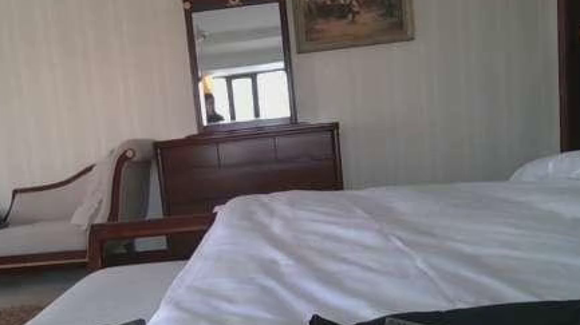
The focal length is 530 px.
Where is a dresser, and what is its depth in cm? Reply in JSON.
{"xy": [206, 169], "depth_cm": 335.9}
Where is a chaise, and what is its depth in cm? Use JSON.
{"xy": [11, 248], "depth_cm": 324.0}
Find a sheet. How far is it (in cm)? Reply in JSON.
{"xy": [350, 256], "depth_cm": 88.1}
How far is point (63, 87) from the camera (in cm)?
382.0
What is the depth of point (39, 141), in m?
3.880
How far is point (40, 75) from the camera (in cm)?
381.8
